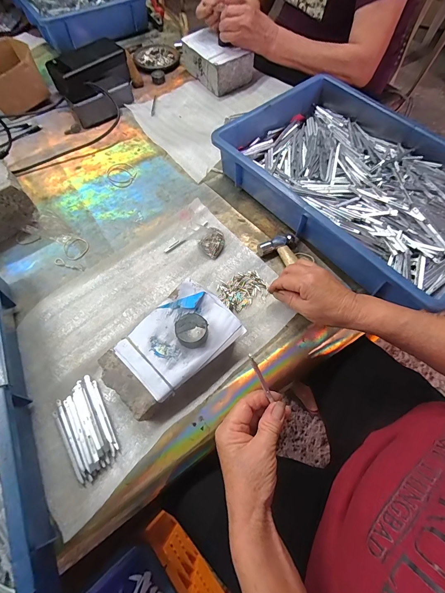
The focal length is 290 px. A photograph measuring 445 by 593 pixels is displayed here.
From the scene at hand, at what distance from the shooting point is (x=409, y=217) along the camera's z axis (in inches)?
16.96

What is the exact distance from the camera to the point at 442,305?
345 mm

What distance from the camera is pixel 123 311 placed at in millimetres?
412

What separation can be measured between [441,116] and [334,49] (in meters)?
1.11

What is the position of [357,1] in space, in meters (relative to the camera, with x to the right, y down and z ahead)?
(0.288, -0.627, 0.625)

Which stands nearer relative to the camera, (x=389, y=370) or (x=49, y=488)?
(x=49, y=488)

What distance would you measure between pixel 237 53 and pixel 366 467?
76.1 cm

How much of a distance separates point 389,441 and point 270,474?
14.7 centimetres

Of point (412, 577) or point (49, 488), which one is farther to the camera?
point (49, 488)

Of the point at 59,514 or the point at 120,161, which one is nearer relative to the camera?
the point at 59,514

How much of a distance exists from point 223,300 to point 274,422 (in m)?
0.19

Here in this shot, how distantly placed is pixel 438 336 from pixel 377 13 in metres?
0.66

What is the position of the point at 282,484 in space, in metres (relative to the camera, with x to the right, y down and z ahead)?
(0.086, 0.270, 0.421)

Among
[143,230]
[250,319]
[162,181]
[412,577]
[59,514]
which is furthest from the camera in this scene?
[162,181]

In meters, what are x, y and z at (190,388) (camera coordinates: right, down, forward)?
(-0.042, 0.119, 0.381)

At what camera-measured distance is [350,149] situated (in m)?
0.52

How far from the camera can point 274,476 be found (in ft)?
0.89

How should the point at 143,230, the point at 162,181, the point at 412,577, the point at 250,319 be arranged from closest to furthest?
the point at 412,577
the point at 250,319
the point at 143,230
the point at 162,181

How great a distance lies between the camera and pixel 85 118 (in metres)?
0.60

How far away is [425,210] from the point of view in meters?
0.44

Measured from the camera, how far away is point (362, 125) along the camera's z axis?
54.8cm

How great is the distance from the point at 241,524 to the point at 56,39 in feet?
3.27

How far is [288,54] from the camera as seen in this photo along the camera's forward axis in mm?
624
